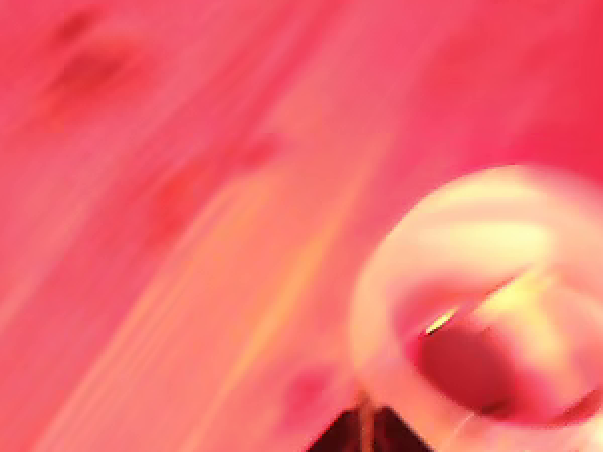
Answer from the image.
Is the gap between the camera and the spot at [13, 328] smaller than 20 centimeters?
No
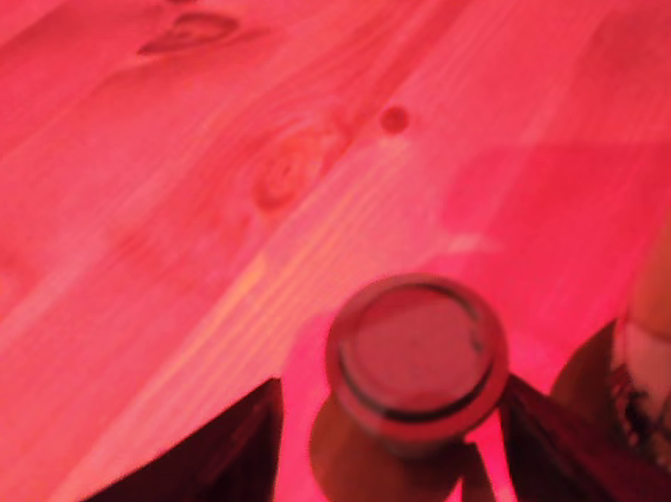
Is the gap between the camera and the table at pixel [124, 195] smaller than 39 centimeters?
Yes
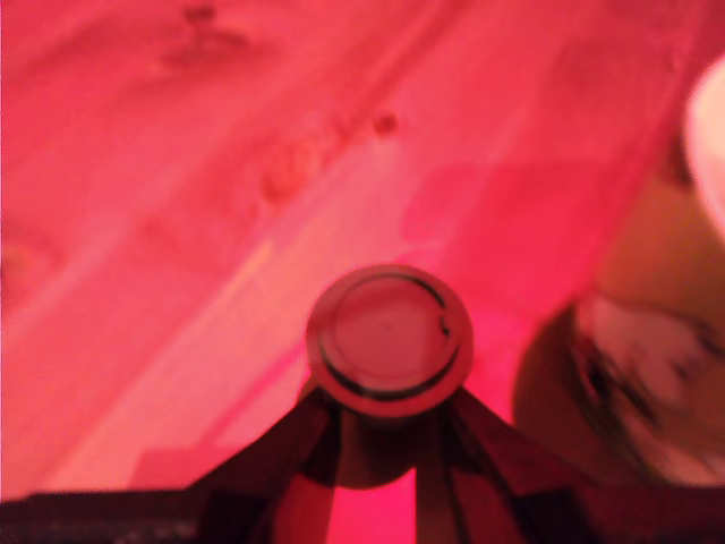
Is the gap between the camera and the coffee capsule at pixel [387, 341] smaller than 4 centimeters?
No
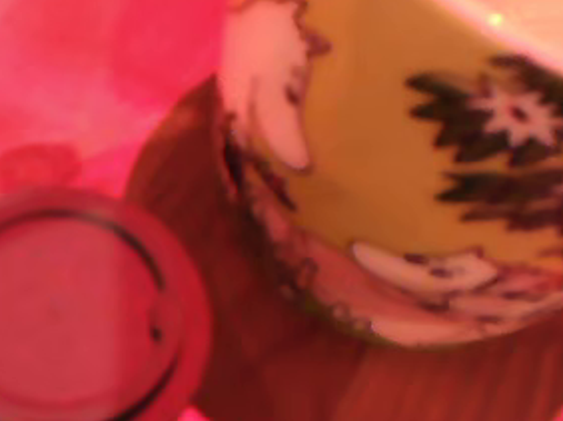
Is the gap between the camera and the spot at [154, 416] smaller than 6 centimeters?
No
